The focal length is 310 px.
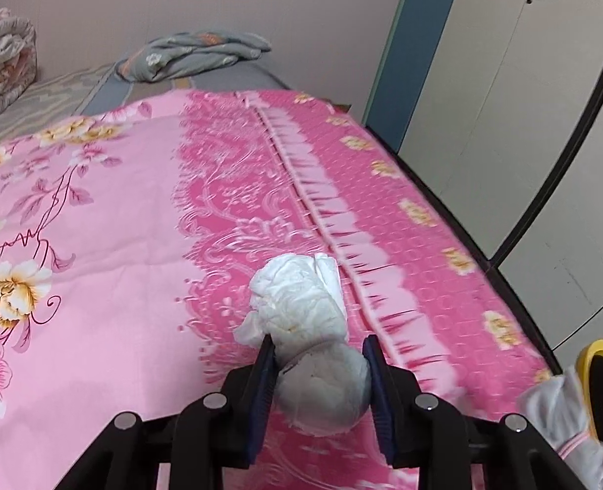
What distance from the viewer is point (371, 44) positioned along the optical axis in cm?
132.8

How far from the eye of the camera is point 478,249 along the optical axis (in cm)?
100.5

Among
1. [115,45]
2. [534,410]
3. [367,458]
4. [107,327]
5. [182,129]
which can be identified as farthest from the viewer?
[115,45]

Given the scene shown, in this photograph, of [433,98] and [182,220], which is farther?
[433,98]

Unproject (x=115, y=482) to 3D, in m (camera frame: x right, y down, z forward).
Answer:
(-0.042, 0.050, 0.041)

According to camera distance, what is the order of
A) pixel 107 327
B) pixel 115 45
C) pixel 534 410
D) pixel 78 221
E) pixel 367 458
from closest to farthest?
pixel 534 410
pixel 367 458
pixel 107 327
pixel 78 221
pixel 115 45

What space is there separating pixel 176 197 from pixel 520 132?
1.01 meters

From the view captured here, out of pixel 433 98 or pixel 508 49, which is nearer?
pixel 508 49

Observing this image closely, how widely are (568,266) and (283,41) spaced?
149.1cm

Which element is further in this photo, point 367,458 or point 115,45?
point 115,45

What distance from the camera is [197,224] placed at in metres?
0.27

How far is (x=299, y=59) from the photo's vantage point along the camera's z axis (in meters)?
1.33

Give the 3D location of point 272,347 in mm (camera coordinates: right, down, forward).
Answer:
(-11, 37, 106)

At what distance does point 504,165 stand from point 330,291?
1035 mm

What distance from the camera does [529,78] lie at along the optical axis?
66.3 cm

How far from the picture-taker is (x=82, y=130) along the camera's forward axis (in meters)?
0.41

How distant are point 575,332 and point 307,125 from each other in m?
0.93

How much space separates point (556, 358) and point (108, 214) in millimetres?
1141

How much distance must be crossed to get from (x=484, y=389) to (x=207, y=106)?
0.58 metres

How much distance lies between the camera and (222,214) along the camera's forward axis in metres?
0.28

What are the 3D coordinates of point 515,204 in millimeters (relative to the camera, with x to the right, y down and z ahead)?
(705, -149, 823)

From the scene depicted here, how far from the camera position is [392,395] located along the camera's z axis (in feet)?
0.26

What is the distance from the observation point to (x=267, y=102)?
1.983ft
